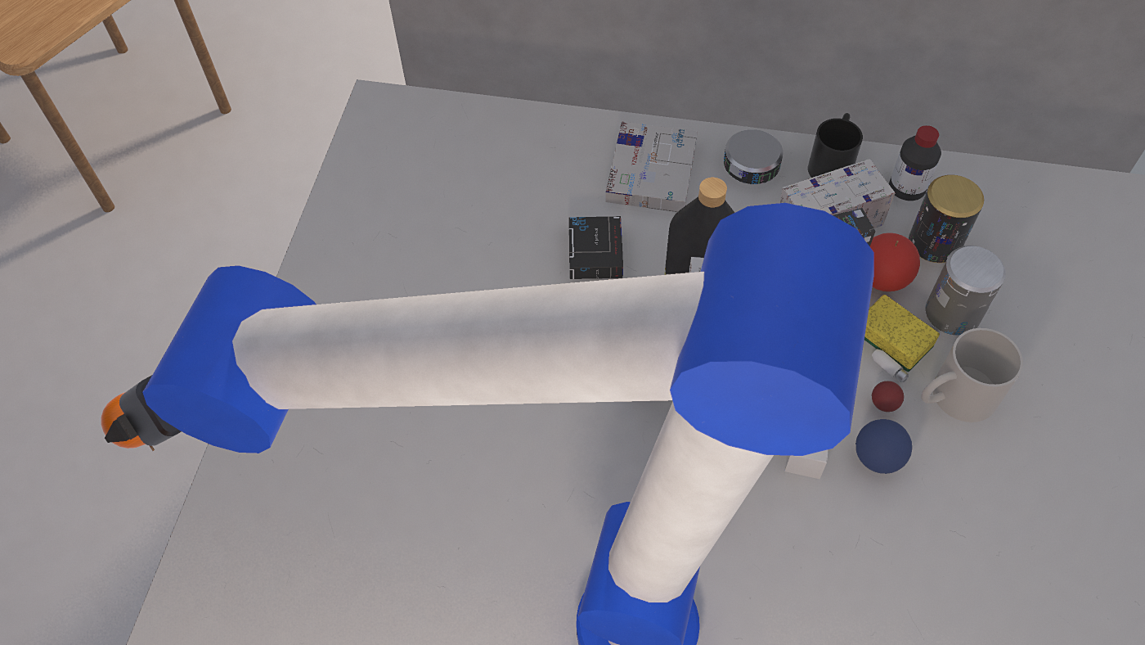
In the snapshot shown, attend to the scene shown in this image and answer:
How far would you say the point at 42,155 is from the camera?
2.561m

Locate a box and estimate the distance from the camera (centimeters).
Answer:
(595,247), 147.3 centimeters

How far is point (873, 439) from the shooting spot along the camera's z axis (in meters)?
1.268

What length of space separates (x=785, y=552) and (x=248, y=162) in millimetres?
1774

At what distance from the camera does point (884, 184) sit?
4.813 feet

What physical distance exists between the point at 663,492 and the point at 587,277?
27.58 inches

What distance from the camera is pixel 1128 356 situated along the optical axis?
4.580 feet

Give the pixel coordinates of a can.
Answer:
(964, 290)

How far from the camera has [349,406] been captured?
79.3 cm

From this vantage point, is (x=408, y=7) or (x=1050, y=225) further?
(x=408, y=7)

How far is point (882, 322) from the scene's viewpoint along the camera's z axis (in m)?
1.392

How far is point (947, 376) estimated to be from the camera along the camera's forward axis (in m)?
1.291

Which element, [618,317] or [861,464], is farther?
[861,464]

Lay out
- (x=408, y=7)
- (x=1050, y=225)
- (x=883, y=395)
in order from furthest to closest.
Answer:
(x=408, y=7) → (x=1050, y=225) → (x=883, y=395)

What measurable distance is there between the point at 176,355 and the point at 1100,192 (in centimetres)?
132.5

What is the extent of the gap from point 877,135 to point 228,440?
4.571 feet

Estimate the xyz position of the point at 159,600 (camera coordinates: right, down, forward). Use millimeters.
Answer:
(-484, 326, 1237)

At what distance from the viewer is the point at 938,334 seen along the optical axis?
138.2 cm

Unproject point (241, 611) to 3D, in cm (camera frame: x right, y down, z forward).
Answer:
(-38.5, 33.7, 122.8)
